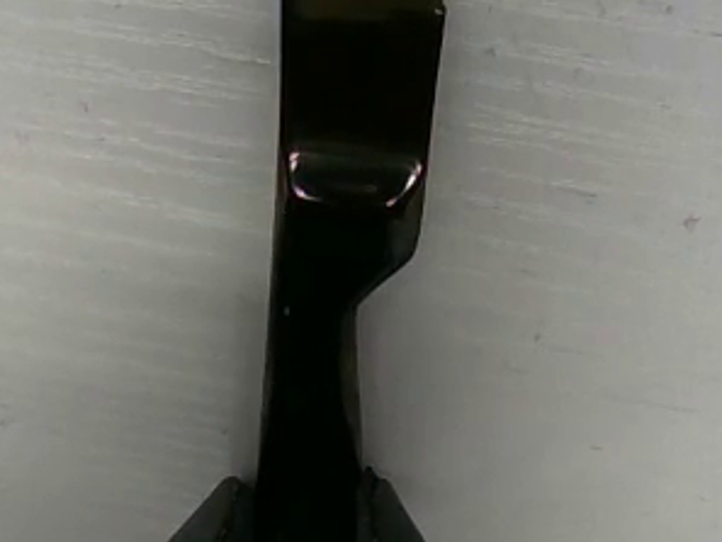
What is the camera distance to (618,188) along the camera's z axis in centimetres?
12.1

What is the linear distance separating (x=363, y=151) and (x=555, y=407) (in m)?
0.046

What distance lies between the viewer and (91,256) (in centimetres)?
12.6

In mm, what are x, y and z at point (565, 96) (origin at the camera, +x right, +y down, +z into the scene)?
(24, -21, 117)

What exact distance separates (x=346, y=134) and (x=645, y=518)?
0.073 meters

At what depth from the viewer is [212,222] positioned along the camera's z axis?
0.124 metres

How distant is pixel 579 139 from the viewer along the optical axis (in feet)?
0.391

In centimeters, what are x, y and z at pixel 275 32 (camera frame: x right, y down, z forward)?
(-1.0, -2.7, 11.5)

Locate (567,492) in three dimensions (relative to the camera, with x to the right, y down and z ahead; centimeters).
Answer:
(3.1, 3.3, 13.9)

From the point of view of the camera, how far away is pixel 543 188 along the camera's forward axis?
12.2 cm

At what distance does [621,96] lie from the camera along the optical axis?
0.117m

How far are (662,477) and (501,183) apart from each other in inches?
2.03

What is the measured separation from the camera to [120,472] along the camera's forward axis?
139mm

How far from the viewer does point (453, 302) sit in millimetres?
127

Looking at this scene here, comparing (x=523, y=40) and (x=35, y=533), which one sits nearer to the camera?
(x=523, y=40)

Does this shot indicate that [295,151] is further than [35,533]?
No

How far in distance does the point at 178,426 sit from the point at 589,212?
0.064 m

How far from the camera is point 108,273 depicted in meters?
0.127

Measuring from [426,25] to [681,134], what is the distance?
3.4 cm

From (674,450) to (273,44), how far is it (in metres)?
0.079
